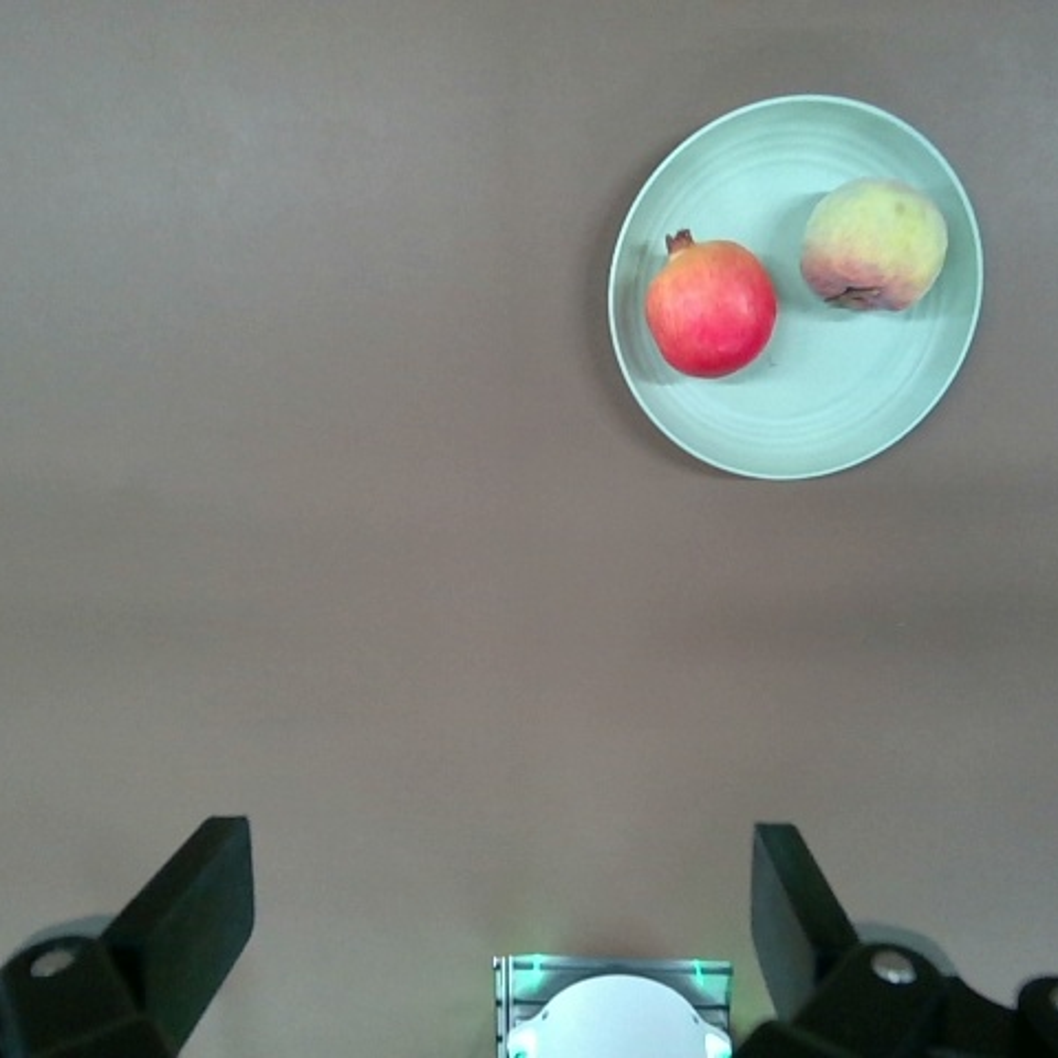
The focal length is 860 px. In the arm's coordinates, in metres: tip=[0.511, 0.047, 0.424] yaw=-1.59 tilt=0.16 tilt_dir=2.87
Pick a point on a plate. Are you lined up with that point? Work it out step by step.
Plate: at (799, 408)
Going straight down, the gripper lands at: (567, 452)
Gap right in the picture ≈ 0.151 m
Gap up in the picture ≈ 0.030 m
Picture right, in the arm's axes = (cos(yaw), sin(yaw)) = (cos(-1.59), sin(-1.59)) = (-0.019, -1.000)
Picture up, in the arm's axes = (-sin(yaw), cos(yaw)) = (1.000, -0.019)
Move = gap right * picture right + gap up * picture up = 0.151 * (-0.019, -1.000) + 0.030 * (1.000, -0.019) = (0.027, -0.152) m
Goal = tip + move = (0.511, 0.047) + (0.027, -0.152) = (0.538, -0.105) m
Length of the move = sqrt(0.027^2 + (-0.152)^2) = 0.154 m
Lined up (within 0.02 m)? 0.154 >= 0.02, so no
